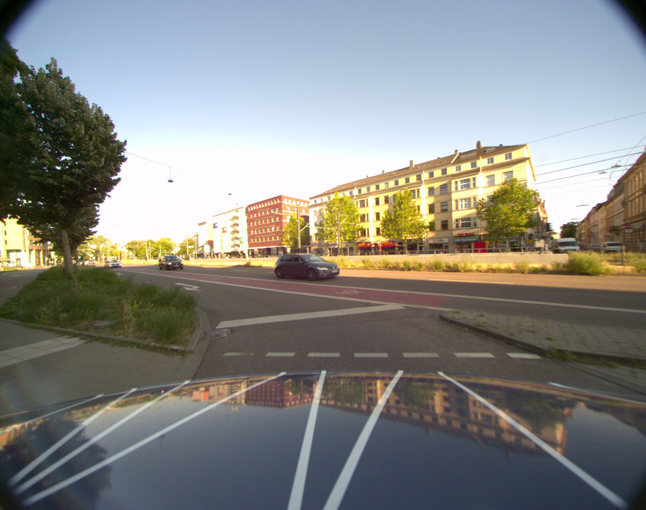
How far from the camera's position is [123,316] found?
18.8ft

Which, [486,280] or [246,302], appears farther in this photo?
[486,280]

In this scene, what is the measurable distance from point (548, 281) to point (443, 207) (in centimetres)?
4411

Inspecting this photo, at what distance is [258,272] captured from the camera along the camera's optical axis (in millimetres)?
19528

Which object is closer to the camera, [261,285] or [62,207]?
[62,207]

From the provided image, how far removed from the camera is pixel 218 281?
14.2m

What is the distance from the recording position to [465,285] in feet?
30.2

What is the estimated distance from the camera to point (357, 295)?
8.29 meters

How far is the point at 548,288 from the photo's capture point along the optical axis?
7.83m

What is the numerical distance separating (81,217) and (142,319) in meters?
4.93

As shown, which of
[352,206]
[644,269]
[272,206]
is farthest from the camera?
[272,206]

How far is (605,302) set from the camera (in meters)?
5.94

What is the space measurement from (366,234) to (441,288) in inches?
1769

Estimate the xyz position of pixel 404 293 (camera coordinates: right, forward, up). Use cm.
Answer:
(288, 815, -129)

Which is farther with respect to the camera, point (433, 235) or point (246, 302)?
point (433, 235)

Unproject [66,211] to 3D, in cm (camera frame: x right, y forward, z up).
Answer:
(-835, 736, 150)

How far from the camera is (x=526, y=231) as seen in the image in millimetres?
35077

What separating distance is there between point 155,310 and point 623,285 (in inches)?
604

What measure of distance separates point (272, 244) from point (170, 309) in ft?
239

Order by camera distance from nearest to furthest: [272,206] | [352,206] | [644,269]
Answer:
[644,269]
[352,206]
[272,206]

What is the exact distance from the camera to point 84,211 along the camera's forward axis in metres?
7.46

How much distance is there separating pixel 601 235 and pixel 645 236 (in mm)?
35244

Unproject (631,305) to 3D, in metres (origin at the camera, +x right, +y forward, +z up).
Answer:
(7.62, 5.62, -1.18)
